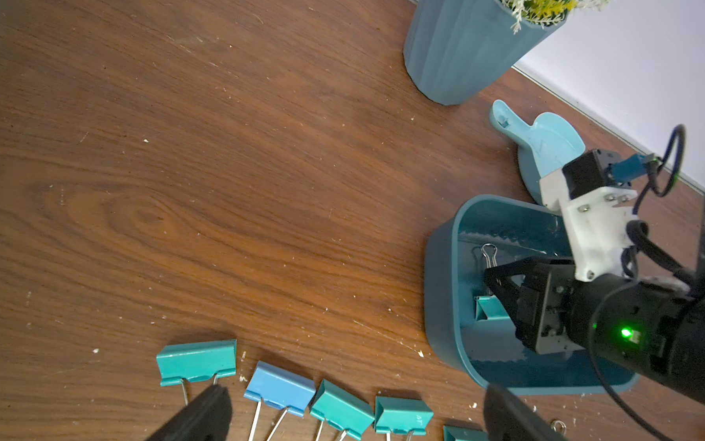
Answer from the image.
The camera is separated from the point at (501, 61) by 28.0cm.
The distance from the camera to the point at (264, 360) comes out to 22.0cm.
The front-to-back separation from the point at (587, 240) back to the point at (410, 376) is 5.2cm.
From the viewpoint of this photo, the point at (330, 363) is 23.6cm away.
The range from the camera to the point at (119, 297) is 19.9cm.
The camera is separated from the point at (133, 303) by 20.1cm.
